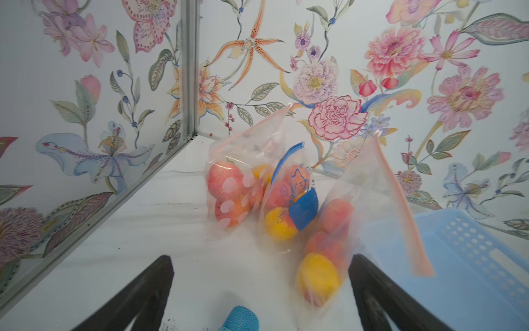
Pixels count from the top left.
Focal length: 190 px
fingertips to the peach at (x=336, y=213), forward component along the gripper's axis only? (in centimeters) 17.8 centimeters from the fingertips.
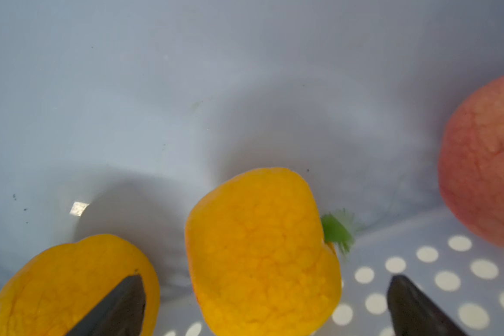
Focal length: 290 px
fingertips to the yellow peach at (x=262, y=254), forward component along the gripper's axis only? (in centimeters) 0.7 centimeters from the fingertips.
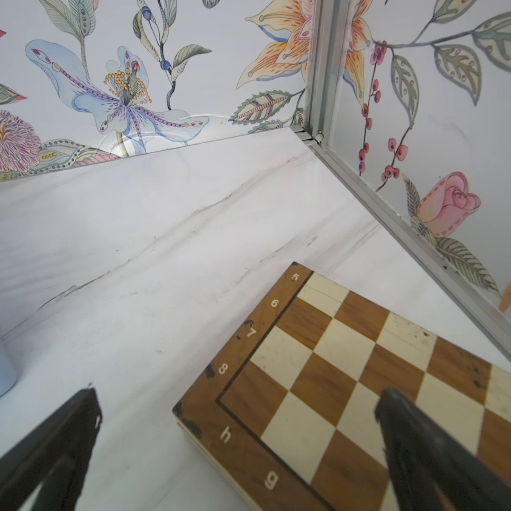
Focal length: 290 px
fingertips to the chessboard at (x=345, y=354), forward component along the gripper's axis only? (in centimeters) 5.5 centimeters from the fingertips.
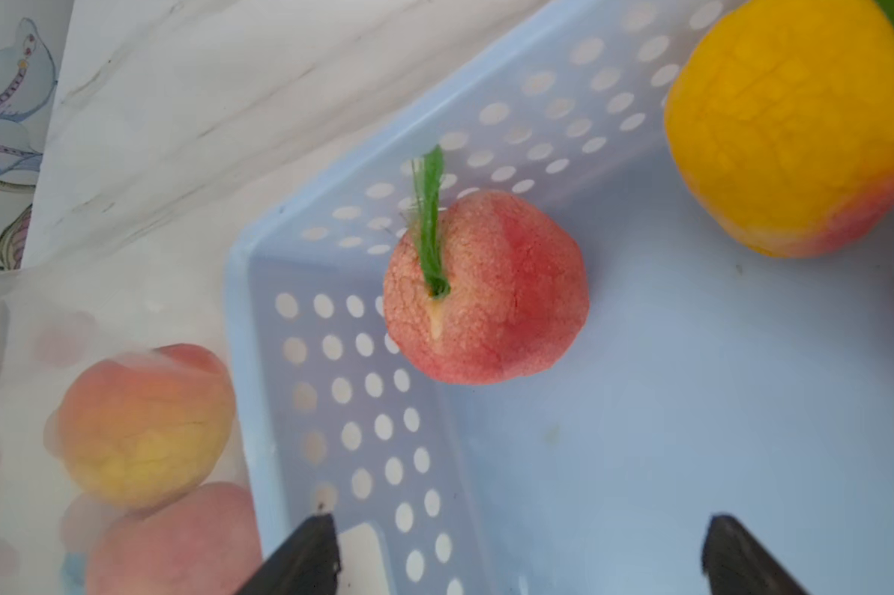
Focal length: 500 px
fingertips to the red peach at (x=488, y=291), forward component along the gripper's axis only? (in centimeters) 6.6 centimeters from the fingertips.
